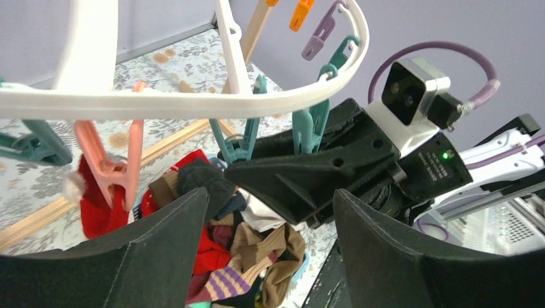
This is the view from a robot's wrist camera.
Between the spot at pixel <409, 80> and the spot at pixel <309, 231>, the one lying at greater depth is the spot at pixel <309, 231>.
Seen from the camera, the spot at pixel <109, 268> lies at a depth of 0.061 m.
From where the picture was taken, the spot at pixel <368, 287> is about 0.094 m away.
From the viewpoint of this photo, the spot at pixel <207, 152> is 0.669 m away.
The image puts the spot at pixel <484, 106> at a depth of 0.685 m.
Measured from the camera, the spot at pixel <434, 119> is 0.211 m away.
